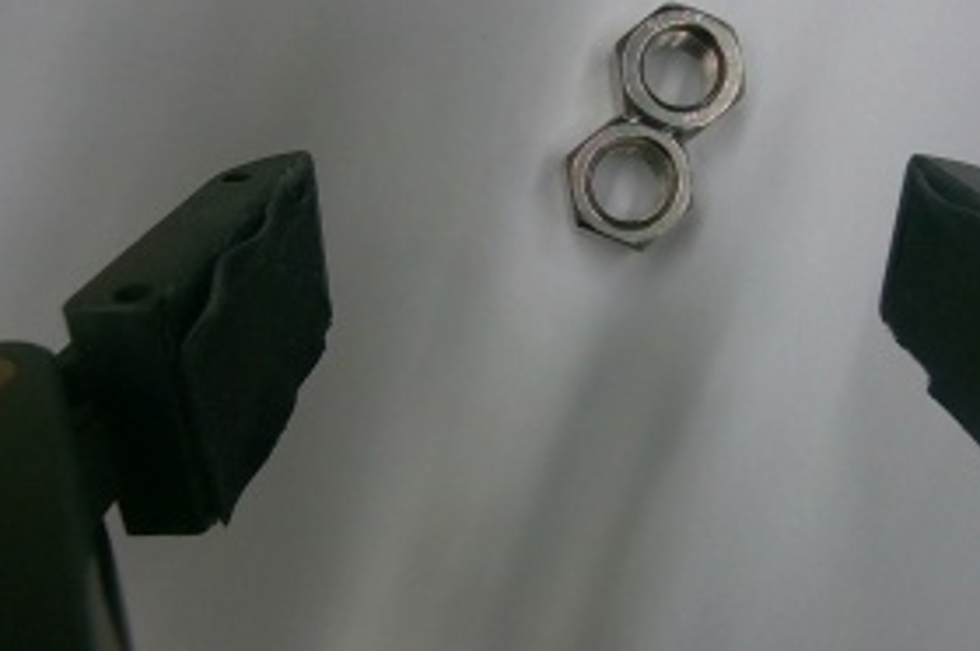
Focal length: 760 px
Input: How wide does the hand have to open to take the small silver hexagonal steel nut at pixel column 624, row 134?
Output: 2.0 cm
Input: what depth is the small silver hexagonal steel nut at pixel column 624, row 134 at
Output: 13.1 cm
